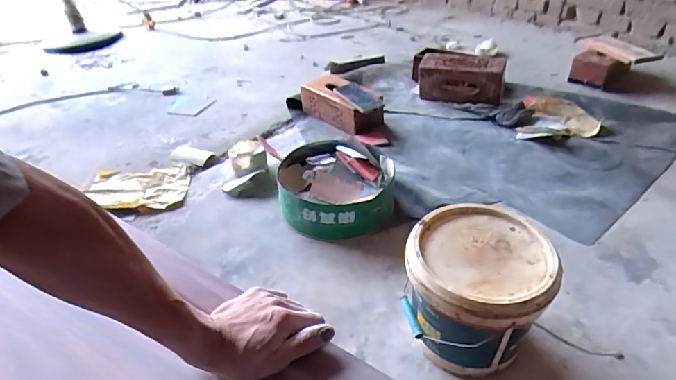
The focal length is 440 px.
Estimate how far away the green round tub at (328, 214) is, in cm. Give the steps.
Endpoints: (277, 190), (393, 190)
Physical size ~ 27.6 cm
Size in pixels = 393 - 277 = 116 px
Depth = focal length * physical size / size in pixels = 440 * 27.6 / 116 = 104.7 cm
